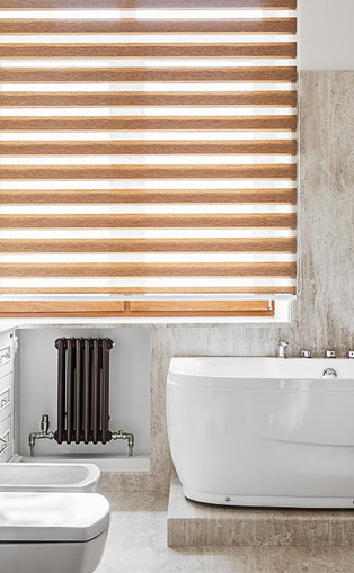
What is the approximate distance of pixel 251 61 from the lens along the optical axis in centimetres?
462

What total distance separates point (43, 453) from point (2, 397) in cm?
52

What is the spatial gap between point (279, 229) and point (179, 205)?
520 millimetres

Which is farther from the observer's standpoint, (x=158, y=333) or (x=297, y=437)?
(x=158, y=333)

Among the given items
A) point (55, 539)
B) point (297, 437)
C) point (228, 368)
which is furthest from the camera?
point (228, 368)

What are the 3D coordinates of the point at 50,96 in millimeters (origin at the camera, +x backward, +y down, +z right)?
(-4595, -965, -642)

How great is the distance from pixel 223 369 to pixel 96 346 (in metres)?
0.68

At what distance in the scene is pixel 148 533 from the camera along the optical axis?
3.96 metres

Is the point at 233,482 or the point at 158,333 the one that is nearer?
the point at 233,482

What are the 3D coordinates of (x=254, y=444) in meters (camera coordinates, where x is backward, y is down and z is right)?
(-3.87, 0.68, 0.33)

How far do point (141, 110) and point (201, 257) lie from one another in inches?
31.7

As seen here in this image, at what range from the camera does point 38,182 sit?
181 inches

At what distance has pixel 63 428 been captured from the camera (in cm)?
468

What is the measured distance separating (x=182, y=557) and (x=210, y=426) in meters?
0.58

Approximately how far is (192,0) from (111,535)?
105 inches

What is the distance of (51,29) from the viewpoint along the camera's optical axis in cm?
459

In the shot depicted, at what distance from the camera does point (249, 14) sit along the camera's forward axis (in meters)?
4.61

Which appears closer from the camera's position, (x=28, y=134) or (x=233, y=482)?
(x=233, y=482)

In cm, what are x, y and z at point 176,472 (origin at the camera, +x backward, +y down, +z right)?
(-441, 91, 0)

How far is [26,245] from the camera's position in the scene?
15.1ft

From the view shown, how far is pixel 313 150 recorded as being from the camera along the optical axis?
457 centimetres

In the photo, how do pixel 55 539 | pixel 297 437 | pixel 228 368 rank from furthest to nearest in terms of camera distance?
1. pixel 228 368
2. pixel 297 437
3. pixel 55 539

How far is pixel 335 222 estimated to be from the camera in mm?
4579
